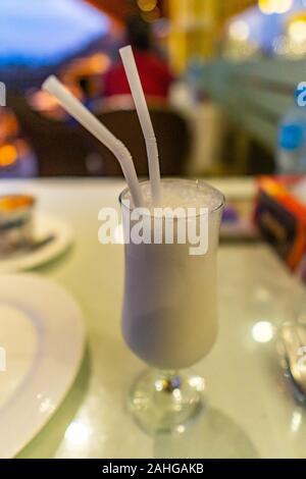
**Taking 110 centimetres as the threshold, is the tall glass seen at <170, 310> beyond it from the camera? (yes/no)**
No

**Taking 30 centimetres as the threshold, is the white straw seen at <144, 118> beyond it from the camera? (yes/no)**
Yes

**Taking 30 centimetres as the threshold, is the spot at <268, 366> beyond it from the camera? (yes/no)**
Yes

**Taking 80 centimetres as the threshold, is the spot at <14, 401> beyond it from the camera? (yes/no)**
No

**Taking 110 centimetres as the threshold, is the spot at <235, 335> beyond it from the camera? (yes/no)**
No

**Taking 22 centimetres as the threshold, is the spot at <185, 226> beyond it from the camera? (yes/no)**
Yes

